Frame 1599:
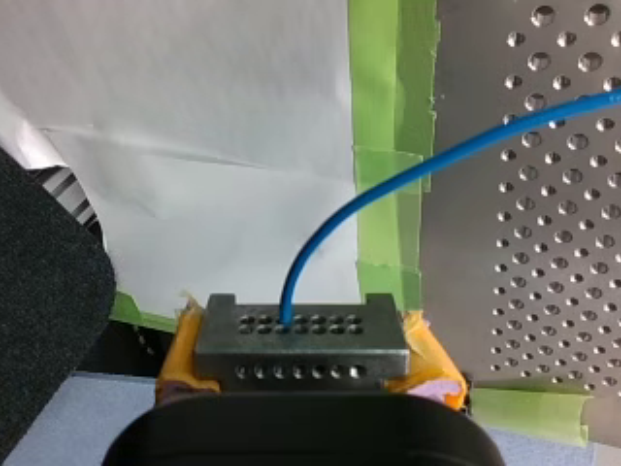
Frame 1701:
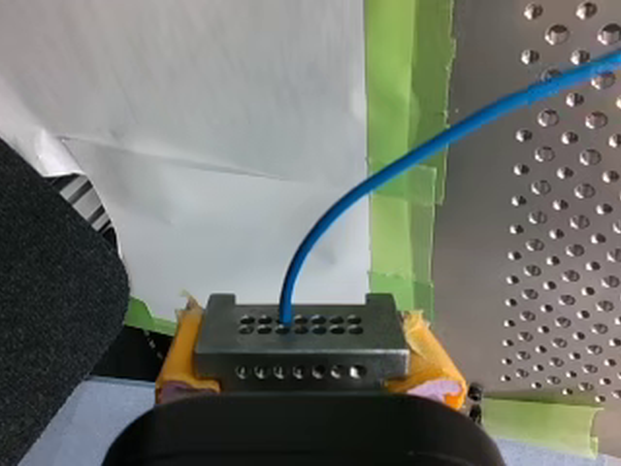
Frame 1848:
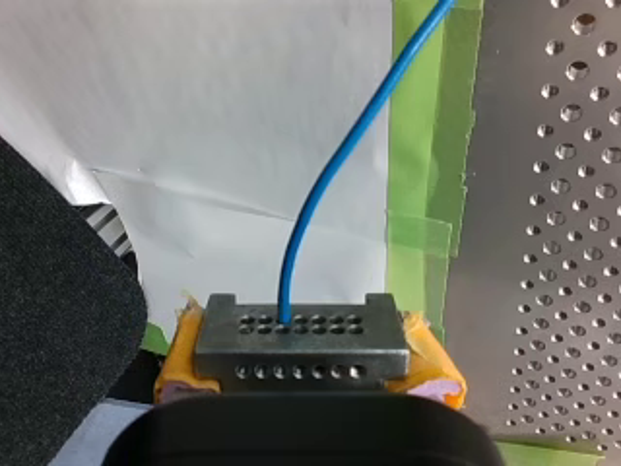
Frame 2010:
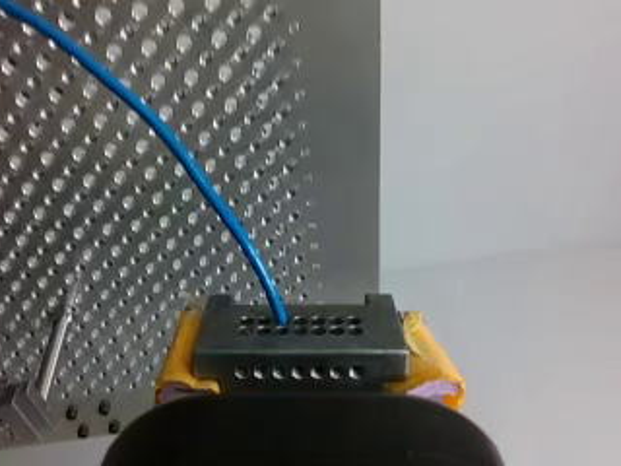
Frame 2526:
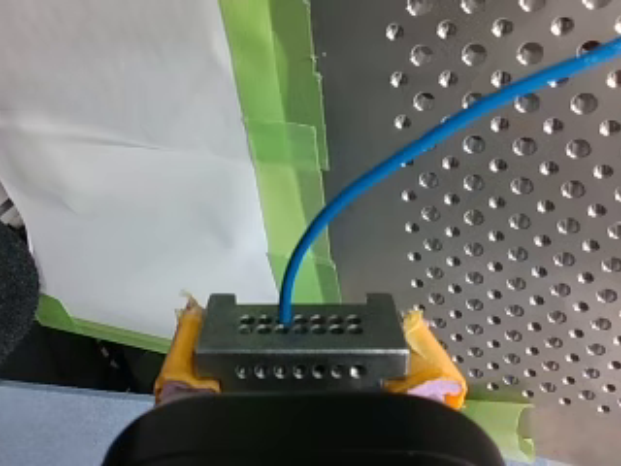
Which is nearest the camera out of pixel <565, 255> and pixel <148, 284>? pixel <565, 255>
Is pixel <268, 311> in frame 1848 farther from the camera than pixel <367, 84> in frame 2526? no
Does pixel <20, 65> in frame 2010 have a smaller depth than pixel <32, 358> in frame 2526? yes
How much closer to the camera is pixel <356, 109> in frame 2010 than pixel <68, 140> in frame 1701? 9.6 centimetres
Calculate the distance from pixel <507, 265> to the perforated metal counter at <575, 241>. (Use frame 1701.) 4.1 centimetres
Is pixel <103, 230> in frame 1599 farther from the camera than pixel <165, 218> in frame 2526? yes
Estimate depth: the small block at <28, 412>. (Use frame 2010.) 34.8 centimetres
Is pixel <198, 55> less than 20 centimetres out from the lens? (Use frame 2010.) no
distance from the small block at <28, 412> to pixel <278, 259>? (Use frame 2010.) 19.6 centimetres
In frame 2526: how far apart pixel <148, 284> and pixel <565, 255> 29.2 centimetres
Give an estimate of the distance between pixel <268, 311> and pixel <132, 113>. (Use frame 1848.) 33.2 centimetres
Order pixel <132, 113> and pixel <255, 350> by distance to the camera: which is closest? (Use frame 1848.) pixel <255, 350>
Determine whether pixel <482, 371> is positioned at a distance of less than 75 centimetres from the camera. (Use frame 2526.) yes
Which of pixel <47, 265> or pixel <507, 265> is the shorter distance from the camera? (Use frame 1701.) pixel <507, 265>
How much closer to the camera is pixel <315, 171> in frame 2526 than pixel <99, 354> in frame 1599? 57.9 centimetres
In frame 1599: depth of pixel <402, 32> 27.2 centimetres
